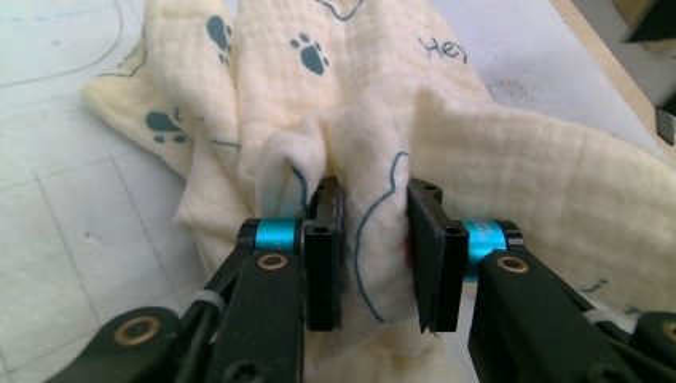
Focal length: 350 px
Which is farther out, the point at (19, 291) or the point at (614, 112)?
The point at (614, 112).
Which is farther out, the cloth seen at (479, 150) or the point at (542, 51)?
The point at (542, 51).
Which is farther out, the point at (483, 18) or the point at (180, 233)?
The point at (483, 18).
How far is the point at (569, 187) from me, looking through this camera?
Around 8.9 cm.
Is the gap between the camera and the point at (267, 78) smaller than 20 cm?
yes
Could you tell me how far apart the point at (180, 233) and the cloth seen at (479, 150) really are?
They're about 9.5 cm apart.
